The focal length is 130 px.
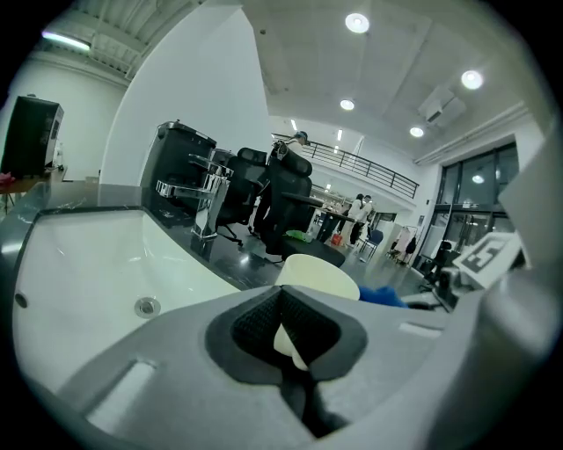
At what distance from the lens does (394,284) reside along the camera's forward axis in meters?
2.027

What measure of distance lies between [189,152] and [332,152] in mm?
6225

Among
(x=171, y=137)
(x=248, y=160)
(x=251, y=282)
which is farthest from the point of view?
(x=248, y=160)

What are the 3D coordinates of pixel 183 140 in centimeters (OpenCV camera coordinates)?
(-82.9, -70.1, 86.9)

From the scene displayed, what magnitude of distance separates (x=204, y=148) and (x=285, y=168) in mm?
833

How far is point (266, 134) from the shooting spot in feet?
10.415

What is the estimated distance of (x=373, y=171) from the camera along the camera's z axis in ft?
16.728

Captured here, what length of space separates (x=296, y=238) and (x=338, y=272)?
2.835 ft

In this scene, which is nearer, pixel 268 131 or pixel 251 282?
pixel 251 282

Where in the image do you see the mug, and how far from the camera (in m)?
[318,278], 0.152 m

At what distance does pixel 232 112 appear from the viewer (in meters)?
1.771

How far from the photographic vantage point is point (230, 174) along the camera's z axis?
0.291 m

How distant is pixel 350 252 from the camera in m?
3.176

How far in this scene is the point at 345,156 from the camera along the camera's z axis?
5.387 meters

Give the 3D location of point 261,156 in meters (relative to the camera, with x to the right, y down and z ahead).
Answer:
(-0.220, -0.753, 1.400)

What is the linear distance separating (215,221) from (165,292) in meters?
0.202

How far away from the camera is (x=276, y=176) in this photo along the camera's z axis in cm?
98.5

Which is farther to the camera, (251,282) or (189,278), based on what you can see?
(251,282)
